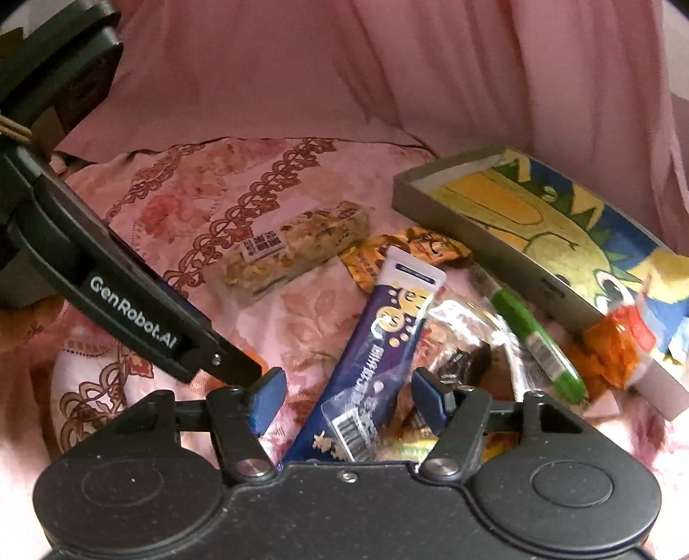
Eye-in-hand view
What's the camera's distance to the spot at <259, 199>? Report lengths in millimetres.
Roughly 311 millimetres.

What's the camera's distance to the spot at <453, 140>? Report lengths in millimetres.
Roughly 439 millimetres.

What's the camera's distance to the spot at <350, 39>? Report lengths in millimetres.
Roughly 381 millimetres.

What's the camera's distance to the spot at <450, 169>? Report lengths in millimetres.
Roughly 350 millimetres.

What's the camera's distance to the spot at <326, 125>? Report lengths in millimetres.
Roughly 427 millimetres.

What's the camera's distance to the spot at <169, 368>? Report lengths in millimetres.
Roughly 96 millimetres.

